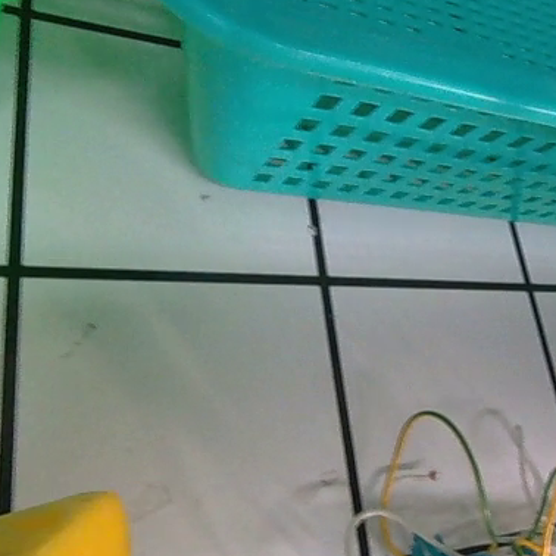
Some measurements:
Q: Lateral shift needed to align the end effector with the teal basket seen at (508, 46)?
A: right: 76 mm
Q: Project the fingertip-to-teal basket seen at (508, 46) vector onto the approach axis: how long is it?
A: 281 mm
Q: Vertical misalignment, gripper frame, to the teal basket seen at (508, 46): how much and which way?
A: up: 61 mm
